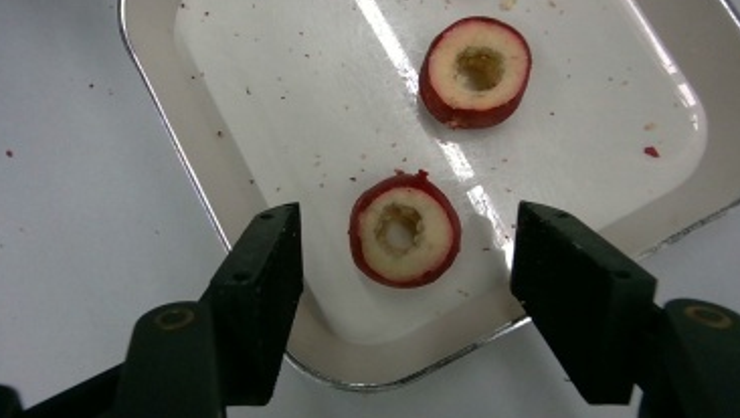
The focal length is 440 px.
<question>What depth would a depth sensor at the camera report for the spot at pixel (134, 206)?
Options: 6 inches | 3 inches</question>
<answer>6 inches</answer>
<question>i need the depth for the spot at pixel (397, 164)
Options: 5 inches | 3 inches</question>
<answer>5 inches</answer>
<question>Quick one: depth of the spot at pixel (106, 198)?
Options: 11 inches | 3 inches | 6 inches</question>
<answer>6 inches</answer>
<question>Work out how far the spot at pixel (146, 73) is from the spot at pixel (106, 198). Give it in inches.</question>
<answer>2 inches</answer>
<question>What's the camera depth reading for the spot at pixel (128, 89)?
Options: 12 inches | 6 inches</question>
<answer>6 inches</answer>
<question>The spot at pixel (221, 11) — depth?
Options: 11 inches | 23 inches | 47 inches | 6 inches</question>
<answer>6 inches</answer>
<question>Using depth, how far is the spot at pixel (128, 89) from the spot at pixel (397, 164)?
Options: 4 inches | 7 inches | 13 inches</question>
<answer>4 inches</answer>
